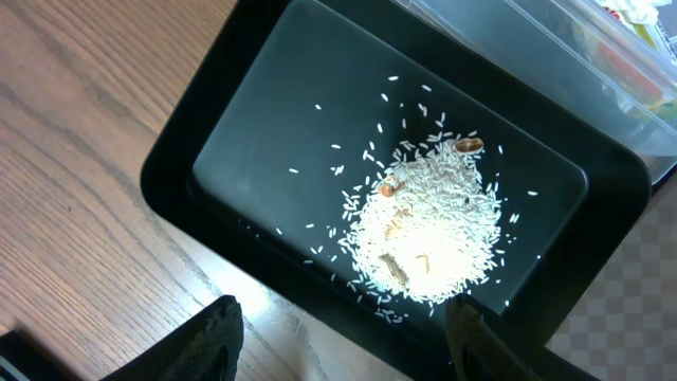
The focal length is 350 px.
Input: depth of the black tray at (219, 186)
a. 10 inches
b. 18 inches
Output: a
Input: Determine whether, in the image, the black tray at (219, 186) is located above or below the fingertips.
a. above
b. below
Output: a
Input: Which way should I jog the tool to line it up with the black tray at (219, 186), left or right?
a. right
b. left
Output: b
